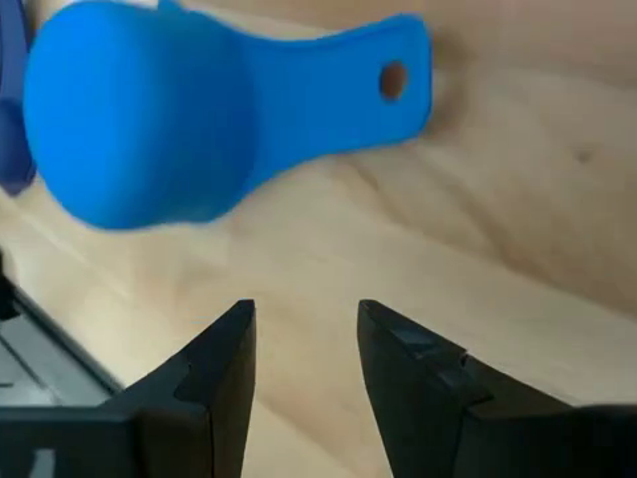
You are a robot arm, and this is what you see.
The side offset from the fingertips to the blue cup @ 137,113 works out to 4.4 cm to the left.
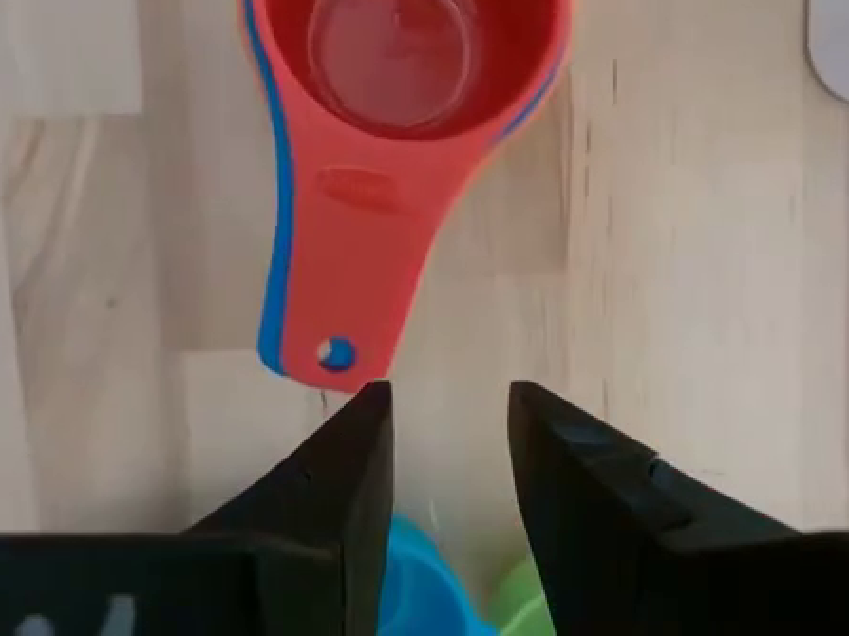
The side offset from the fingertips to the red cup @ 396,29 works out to 1.2 cm to the left.
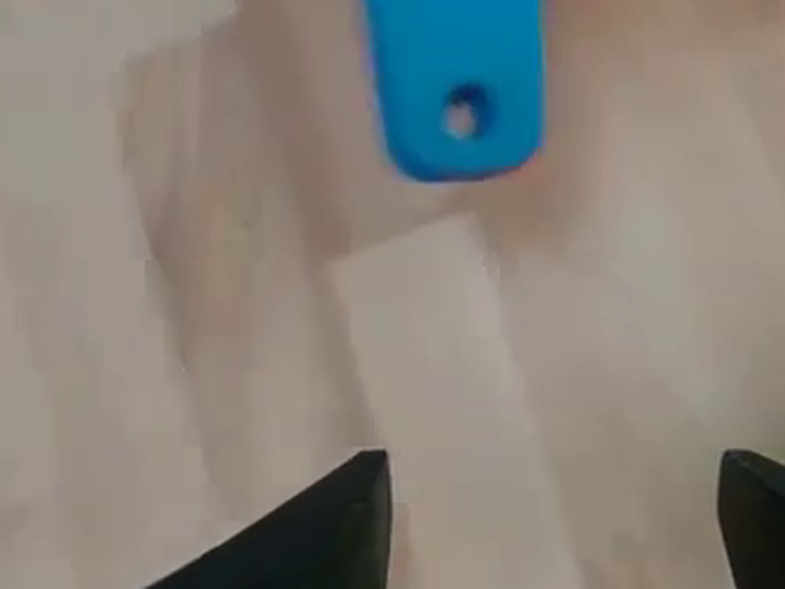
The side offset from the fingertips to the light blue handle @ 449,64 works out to 1.9 cm to the left.
